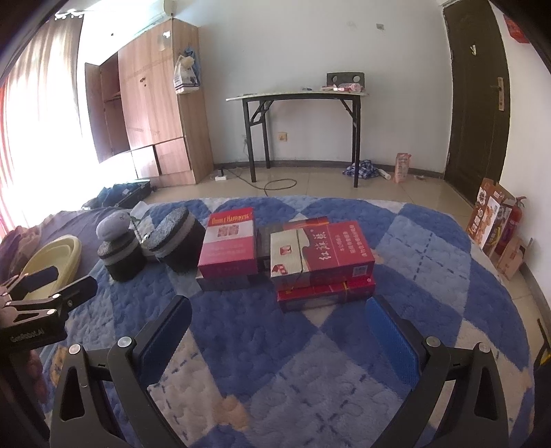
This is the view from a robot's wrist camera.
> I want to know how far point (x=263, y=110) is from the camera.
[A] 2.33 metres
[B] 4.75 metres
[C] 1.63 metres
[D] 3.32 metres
C
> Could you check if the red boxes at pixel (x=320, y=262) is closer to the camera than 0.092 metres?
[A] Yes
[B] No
B
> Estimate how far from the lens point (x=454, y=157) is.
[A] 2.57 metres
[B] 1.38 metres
B
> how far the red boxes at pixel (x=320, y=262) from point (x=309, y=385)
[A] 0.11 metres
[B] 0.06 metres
A
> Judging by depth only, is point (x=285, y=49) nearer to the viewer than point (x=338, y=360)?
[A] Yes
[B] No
B
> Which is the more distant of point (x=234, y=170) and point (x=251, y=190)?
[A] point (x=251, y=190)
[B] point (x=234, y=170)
B
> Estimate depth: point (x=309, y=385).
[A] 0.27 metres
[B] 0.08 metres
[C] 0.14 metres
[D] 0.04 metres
C
